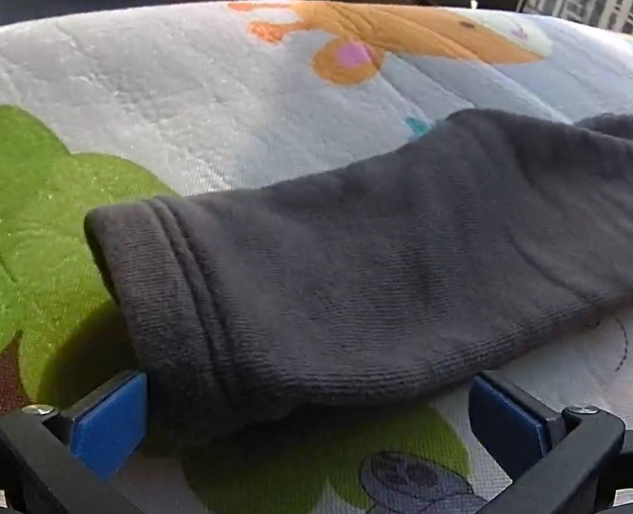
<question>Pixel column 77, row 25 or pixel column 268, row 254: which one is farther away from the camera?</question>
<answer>Pixel column 77, row 25.</answer>
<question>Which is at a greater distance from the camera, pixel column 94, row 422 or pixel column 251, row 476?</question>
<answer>Pixel column 251, row 476.</answer>
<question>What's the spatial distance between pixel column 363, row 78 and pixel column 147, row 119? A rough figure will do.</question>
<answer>Around 14 cm.</answer>
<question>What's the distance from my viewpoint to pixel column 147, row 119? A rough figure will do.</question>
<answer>Around 29 cm.</answer>
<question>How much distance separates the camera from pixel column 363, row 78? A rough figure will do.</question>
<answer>Around 35 cm.</answer>
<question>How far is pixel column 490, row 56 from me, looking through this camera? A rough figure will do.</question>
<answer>Around 41 cm.</answer>
